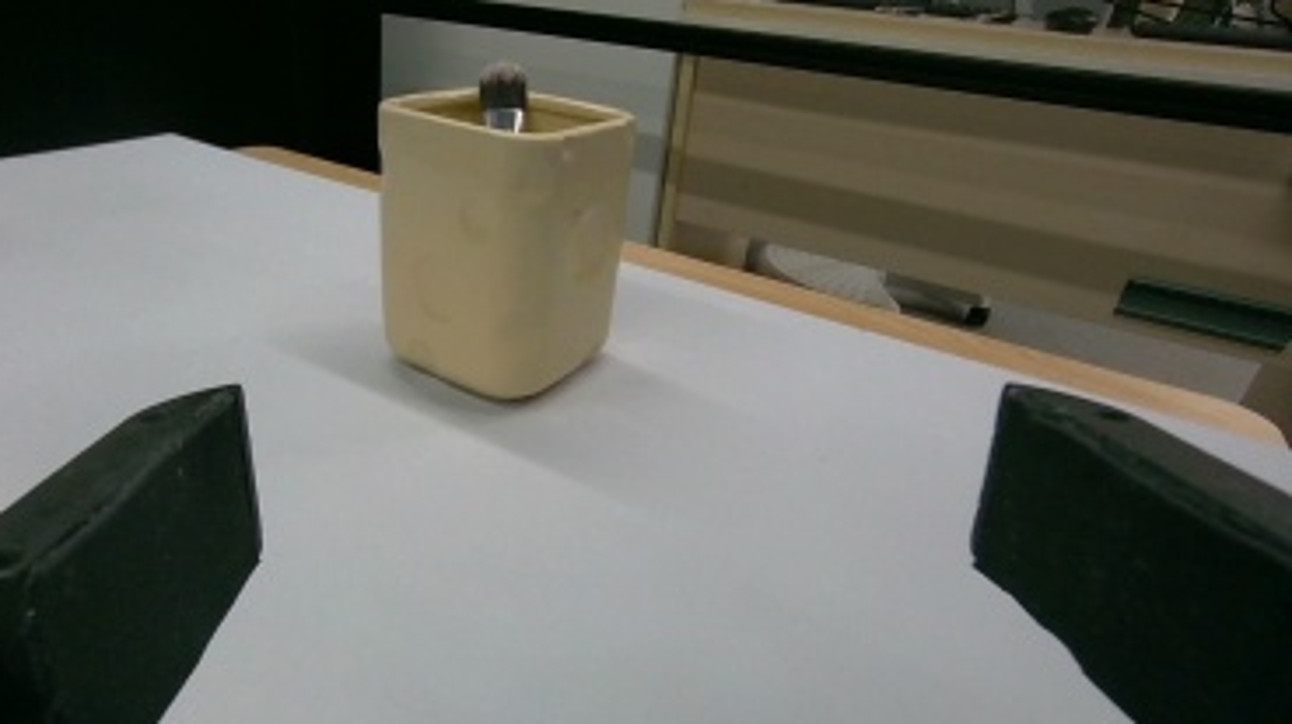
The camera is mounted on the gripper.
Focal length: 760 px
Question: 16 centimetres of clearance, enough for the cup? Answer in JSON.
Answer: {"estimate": true}

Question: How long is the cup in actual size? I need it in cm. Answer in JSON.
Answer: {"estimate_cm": 14.6}

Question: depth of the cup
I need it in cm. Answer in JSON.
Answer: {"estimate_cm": 27.0}

